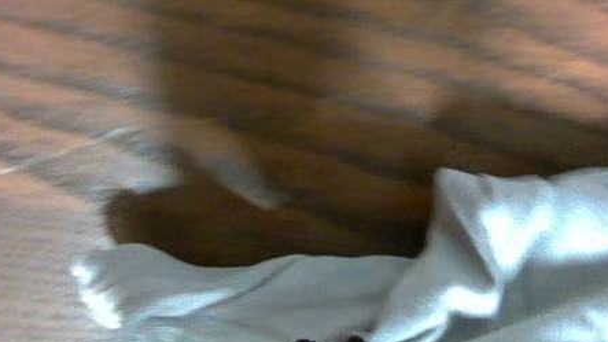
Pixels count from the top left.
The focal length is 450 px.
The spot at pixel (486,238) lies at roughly 12.6 cm from the camera.
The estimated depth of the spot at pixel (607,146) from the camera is 13.4 cm.
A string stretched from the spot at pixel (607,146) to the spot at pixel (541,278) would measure 4.5 cm.
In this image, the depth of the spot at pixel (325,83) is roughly 12.2 cm.
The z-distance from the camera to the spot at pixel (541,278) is 13.2 cm.
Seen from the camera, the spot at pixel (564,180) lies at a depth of 13.1 cm.
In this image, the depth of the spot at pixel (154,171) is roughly 12.4 cm.
